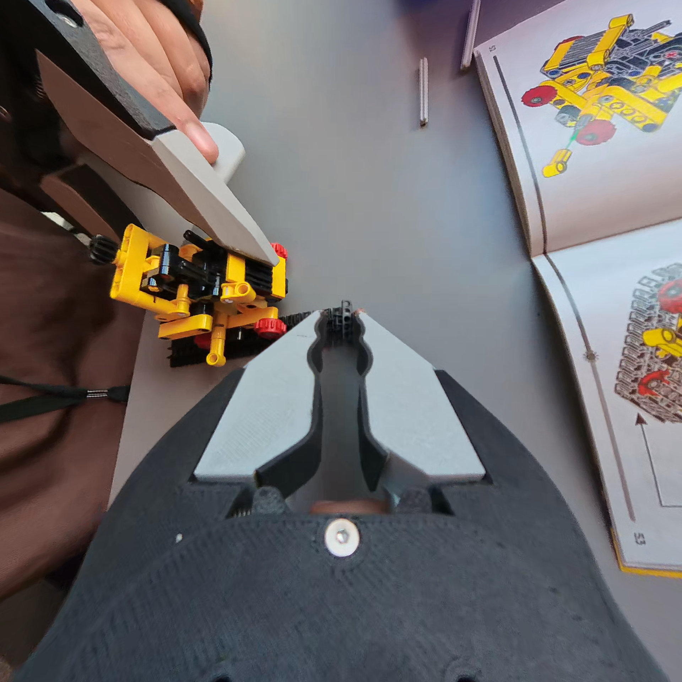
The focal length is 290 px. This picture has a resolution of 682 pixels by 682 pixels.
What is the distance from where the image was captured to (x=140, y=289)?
5.44 inches

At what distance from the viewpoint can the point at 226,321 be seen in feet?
0.548

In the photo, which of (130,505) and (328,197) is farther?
(328,197)

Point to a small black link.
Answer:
(345, 313)

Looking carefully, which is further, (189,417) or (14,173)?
(14,173)

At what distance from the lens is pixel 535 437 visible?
11.4 cm

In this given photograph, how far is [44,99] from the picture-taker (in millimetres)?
114

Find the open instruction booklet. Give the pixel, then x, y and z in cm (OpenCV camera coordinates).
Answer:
(597,228), at (10.1, -4.4, 11.3)

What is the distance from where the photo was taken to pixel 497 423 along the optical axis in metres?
0.077

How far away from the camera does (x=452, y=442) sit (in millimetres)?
72

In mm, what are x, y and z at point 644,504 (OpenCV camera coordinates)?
(100, 54, 94)

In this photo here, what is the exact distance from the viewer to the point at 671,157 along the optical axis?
0.329 feet

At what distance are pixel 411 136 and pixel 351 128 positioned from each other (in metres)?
0.043

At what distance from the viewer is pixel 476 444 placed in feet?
0.232

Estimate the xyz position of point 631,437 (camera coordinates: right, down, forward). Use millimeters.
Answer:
(96, 32, 95)

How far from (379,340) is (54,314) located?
0.332m

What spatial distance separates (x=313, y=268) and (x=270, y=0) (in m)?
0.249

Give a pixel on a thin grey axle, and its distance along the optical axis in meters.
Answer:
(424, 92), 0.156 meters

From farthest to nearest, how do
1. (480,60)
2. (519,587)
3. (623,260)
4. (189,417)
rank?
(480,60), (623,260), (189,417), (519,587)
